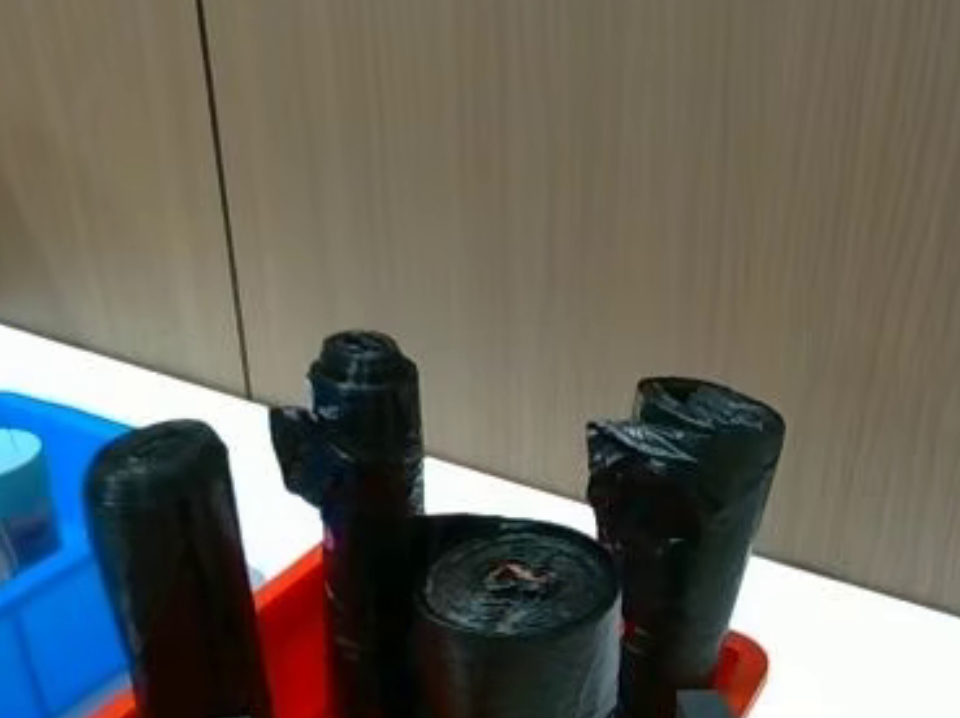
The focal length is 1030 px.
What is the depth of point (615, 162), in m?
0.490
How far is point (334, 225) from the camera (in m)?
0.610
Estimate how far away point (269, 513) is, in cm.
58.4
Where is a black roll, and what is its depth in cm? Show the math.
Location: (162, 516)
Opposite edges: (130, 672), (261, 651)
Size in the image = √((261 − 130)² + (672 − 651)²) = 133 px
Real size ≈ 3.9 cm
Depth = focal length × real size ÷ size in the image = 1030 × 3.9 ÷ 133 = 30.2 cm
